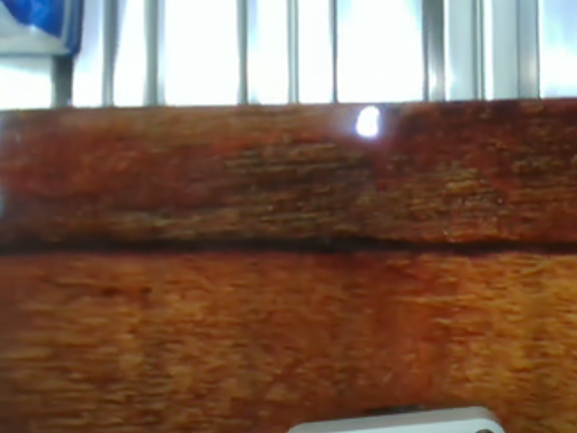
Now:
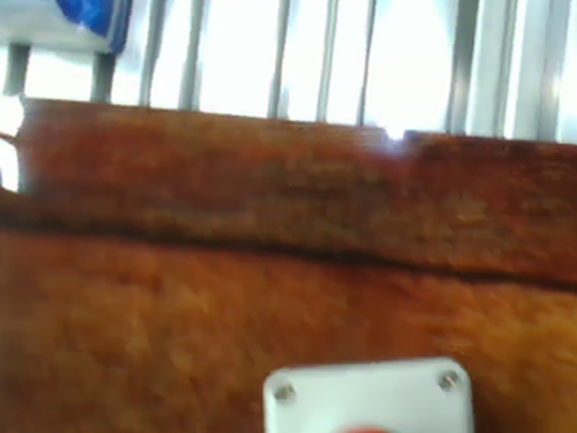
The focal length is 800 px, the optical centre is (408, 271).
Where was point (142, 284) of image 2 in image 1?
[129, 297]
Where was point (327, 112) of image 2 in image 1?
[299, 96]
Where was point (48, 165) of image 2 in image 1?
[17, 180]
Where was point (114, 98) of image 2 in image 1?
[76, 102]
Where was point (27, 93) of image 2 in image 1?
out of view
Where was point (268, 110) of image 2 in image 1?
[238, 100]
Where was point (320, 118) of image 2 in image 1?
[292, 100]
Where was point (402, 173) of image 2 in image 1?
[384, 147]
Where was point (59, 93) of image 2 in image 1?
[18, 102]
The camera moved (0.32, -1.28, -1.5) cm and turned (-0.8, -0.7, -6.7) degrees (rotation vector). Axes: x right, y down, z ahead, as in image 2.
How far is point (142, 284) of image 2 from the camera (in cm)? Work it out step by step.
In image 1: (129, 297)
Lens distortion: small
Without the rotation = (129, 297) rotated by (0.8, 0.7, 6.7) degrees = (139, 254)
Shift in y = 254 - 284 = -30 px
Pixels from centre = 254 - 271 = -17 px
Depth = (focal length × move down - pixels from centre × move ahead) / shift = (800 × (-1.28) - (-17) × (-1.5)) / (-30) = (-1024 - 25.5) / (-30) = -1049.5 / (-30) = 35.0 cm
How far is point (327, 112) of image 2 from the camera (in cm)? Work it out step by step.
In image 1: (299, 96)
Lens distortion: small
Without the rotation = (299, 96) rotated by (0.8, 0.7, 6.7) degrees = (330, 74)
Shift in y = 74 - 112 = -38 px
Pixels from centre = 74 - 271 = -197 px
Depth = (focal length × move down - pixels from centre × move ahead) / shift = (800 × (-1.28) - (-197) × (-1.5)) / (-38) = (-1024 - 295.5) / (-38) = -1319.5 / (-38) = 34.7 cm
